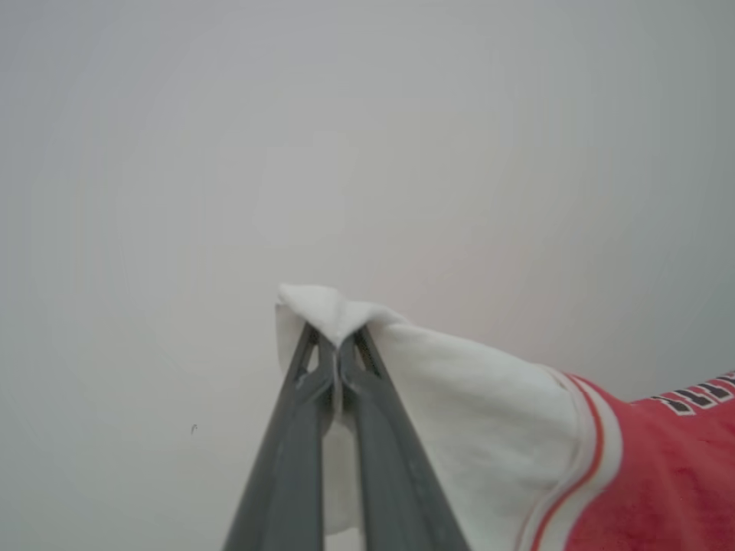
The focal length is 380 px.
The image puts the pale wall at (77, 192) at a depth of 30.2 centimeters.
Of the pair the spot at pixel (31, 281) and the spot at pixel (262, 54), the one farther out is the spot at pixel (262, 54).
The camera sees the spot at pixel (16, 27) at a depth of 28.7 centimeters.
